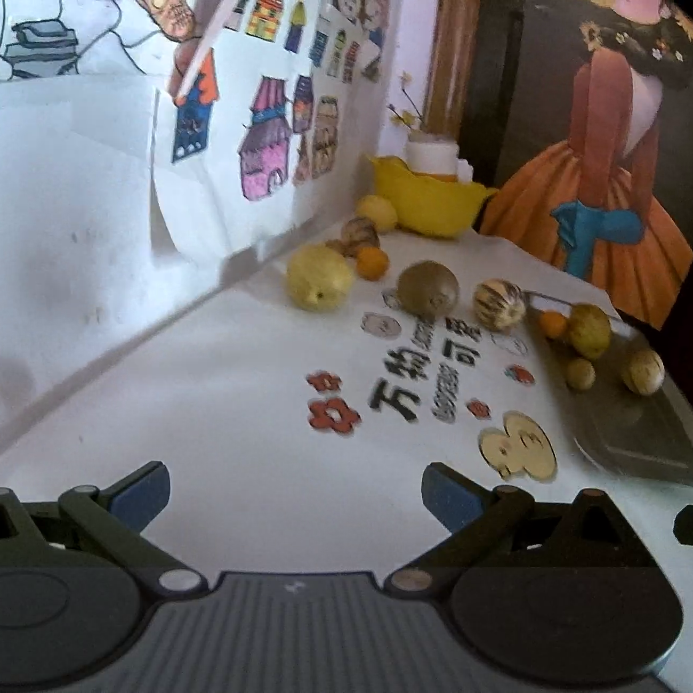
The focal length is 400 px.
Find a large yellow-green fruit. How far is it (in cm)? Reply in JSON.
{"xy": [320, 280], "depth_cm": 29.5}
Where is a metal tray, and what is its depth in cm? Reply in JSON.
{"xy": [610, 415], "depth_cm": 26.5}
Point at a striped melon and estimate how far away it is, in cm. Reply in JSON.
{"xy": [498, 299], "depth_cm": 32.4}
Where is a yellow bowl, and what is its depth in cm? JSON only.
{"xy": [429, 205], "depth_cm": 51.7}
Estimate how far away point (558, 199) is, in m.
0.714
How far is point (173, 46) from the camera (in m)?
0.167
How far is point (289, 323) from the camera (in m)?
0.305
